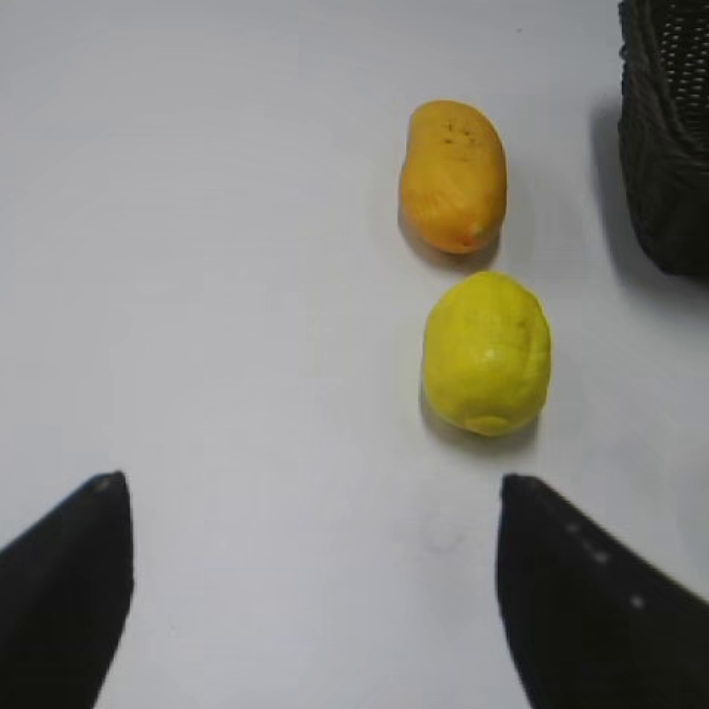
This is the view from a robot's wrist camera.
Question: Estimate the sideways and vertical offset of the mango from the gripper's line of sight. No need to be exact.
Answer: Right: 9cm and up: 1cm

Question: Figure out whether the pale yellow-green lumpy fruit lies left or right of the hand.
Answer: Right

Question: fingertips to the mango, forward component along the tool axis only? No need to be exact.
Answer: About 34cm

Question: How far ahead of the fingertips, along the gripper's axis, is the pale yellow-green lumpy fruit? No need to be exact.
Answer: About 22cm

